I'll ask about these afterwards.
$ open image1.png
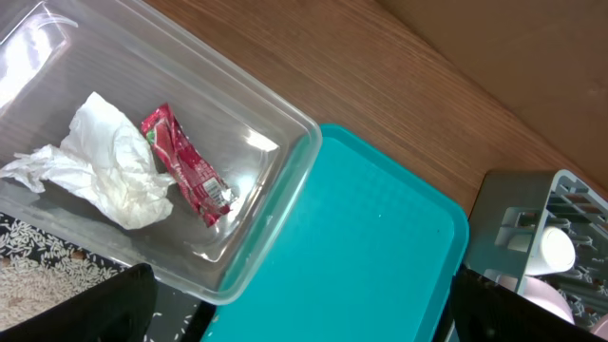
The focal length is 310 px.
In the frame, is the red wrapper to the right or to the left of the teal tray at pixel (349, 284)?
left
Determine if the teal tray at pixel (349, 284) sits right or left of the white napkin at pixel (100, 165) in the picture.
right
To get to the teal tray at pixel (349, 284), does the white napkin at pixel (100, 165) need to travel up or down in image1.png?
down
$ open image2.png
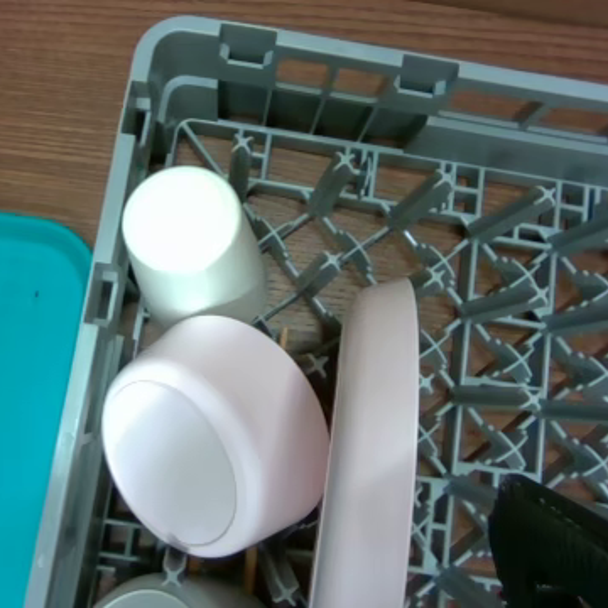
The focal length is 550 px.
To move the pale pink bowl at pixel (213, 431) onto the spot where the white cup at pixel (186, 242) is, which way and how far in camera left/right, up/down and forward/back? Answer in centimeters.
left: 1.3; up: 8.5; forward: 1.9
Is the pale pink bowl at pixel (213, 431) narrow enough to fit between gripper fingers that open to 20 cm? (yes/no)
Yes.
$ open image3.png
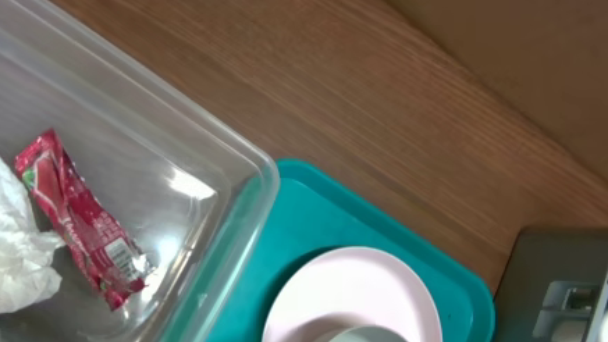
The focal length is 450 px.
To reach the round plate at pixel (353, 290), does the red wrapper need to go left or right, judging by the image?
right
